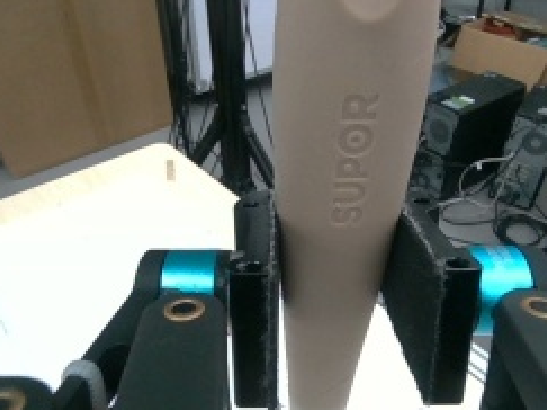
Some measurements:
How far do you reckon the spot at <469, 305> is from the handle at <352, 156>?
about 31 mm
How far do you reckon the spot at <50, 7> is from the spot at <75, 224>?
about 1405 mm
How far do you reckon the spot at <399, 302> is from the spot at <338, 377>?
about 42 mm
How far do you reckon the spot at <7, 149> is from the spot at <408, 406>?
about 1876 mm
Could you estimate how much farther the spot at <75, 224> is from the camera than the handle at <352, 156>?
about 585 mm
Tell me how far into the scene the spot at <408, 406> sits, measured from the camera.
about 435 mm
